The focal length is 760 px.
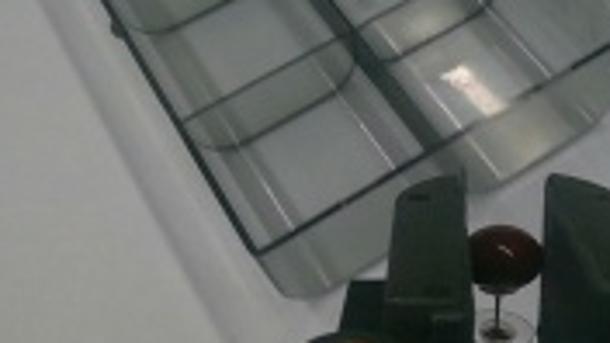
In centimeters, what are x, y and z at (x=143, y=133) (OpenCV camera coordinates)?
(-5.3, -1.3, 26.6)

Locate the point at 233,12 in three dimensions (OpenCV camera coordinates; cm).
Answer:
(-2.5, -5.8, 28.4)

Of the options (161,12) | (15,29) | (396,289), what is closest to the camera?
(396,289)

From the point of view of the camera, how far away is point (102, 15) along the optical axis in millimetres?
297

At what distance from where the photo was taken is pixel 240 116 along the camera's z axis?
0.243 m

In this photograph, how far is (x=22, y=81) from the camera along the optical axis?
0.942ft

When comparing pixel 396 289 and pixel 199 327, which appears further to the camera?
pixel 199 327

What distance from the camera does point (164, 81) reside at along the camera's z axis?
27.3cm

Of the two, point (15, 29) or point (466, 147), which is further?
point (15, 29)

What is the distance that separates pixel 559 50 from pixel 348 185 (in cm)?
8.4

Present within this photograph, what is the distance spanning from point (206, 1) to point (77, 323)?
4.74 inches

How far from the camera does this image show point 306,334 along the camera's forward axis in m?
0.220

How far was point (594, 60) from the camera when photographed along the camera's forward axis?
196mm

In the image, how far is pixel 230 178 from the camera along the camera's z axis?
25.0 cm

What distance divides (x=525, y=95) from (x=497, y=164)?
31 millimetres

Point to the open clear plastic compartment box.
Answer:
[351,36]

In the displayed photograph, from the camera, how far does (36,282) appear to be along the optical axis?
0.801 ft

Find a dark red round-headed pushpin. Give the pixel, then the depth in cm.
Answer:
[504, 254], 8.6 cm

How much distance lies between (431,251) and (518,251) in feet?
0.038
